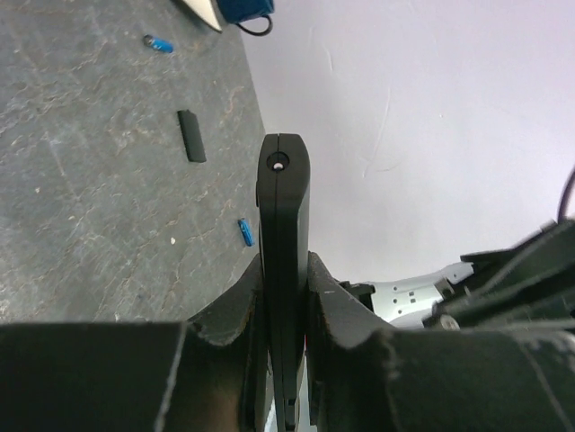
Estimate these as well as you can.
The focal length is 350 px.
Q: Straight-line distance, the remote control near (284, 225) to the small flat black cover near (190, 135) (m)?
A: roughly 0.344 m
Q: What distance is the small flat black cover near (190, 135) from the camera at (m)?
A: I'd say 0.395 m.
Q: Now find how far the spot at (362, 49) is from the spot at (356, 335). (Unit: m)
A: approx 0.760 m
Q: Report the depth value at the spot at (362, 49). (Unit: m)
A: The camera is 0.725 m from the spot at (362, 49).
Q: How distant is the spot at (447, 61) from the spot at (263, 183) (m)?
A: They're about 0.763 m apart.
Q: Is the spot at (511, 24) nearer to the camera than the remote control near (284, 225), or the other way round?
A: That's the remote control near (284, 225).
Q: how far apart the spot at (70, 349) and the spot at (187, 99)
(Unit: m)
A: Around 0.423 m, point to point.
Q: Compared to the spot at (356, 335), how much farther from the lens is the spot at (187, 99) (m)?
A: The spot at (187, 99) is farther by 0.340 m.
